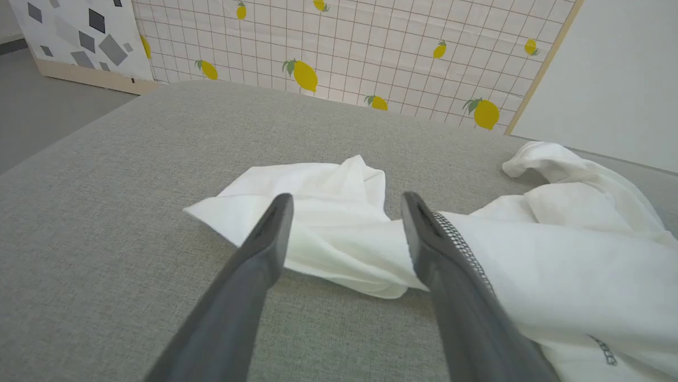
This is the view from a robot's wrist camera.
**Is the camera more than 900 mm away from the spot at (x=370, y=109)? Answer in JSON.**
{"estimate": false}

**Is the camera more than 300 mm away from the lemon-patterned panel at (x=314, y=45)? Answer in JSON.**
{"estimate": true}

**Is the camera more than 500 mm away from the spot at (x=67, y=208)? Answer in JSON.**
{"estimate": false}

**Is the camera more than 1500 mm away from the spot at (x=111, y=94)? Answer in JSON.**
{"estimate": false}

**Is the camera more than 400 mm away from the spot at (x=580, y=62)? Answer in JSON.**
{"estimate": true}

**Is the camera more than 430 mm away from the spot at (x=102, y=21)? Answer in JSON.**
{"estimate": true}

